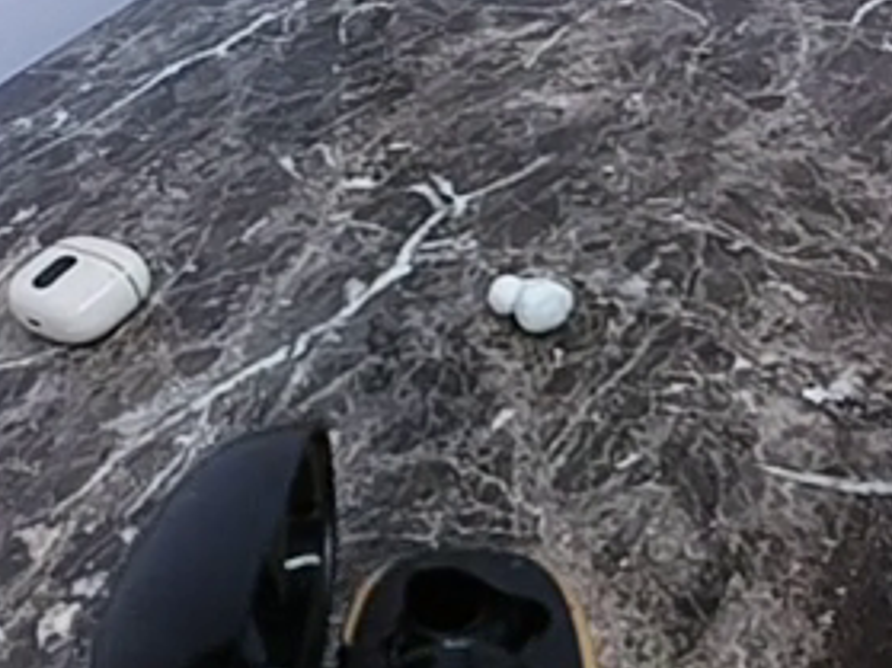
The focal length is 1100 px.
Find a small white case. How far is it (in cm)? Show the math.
Position in the image: (84, 286)
Endpoints: (35, 331), (119, 248)
Size in the image = √((119 − 35)² + (331 − 248)²) = 118 px
Physical size ≈ 4.3 cm
Distance from the camera = focal length × physical size / size in the image = 1100 × 4.3 / 118 = 40.1 cm
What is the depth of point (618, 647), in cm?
23.8
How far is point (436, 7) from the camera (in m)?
0.59
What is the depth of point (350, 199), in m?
0.43
